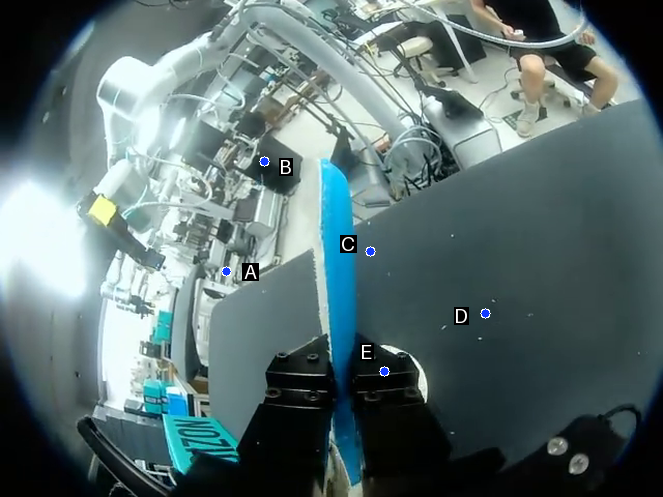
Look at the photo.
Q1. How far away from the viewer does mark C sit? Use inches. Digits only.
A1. 9.2

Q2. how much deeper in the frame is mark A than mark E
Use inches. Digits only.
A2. 99.8

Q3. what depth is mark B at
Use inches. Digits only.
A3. 70.2

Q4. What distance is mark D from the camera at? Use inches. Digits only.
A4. 5.3

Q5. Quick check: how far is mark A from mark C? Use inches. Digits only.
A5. 111.2

